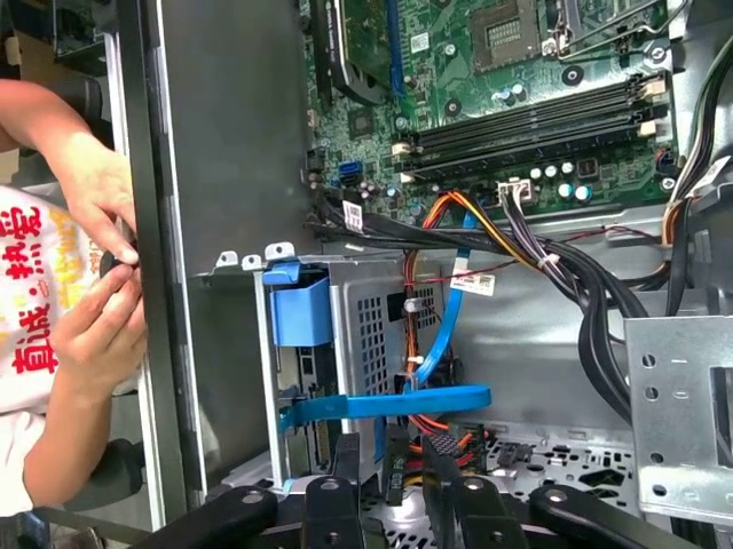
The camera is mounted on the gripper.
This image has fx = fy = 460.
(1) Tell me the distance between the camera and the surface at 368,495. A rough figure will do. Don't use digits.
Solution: twenty-two centimetres
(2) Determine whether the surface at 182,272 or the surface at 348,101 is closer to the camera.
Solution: the surface at 182,272
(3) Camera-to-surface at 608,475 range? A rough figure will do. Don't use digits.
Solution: twenty-five centimetres
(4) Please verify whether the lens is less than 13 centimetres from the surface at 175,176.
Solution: no
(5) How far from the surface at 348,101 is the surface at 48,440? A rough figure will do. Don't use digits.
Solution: fifty-four centimetres
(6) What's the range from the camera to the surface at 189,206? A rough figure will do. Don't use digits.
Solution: twenty-four centimetres
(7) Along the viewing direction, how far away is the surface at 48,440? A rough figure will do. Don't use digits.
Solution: fifty-five centimetres
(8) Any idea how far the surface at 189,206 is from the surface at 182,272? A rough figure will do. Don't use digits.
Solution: four centimetres
